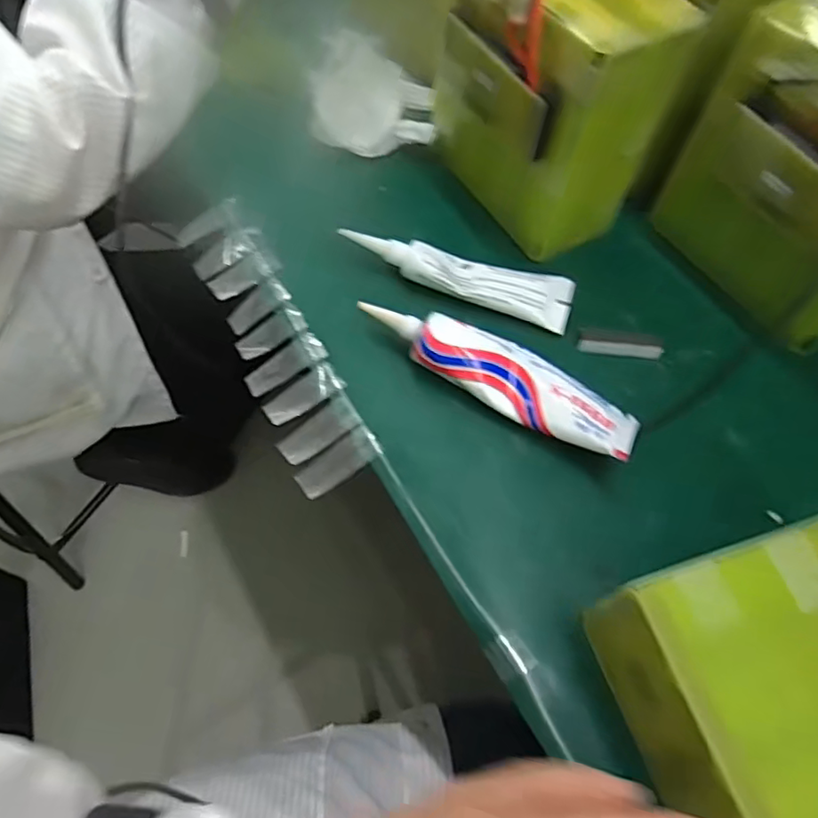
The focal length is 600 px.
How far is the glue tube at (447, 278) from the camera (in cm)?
39.1
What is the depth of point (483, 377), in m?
0.334
